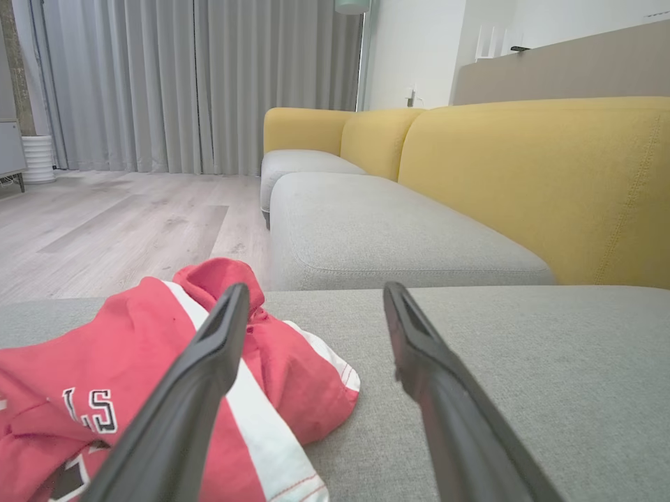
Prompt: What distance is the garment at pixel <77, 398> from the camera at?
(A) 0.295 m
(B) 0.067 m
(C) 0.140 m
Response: (C) 0.140 m

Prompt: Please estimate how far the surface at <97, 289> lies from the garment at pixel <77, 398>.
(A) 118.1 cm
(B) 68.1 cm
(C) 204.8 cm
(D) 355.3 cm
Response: (A) 118.1 cm

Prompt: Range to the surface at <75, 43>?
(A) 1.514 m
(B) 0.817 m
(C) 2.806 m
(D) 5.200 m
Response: (C) 2.806 m

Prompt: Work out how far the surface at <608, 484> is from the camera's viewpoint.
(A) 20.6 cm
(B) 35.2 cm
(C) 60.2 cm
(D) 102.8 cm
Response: (A) 20.6 cm

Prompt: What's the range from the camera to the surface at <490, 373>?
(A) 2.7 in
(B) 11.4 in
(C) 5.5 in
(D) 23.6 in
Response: (B) 11.4 in

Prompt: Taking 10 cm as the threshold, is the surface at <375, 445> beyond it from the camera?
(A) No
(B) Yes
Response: (B) Yes

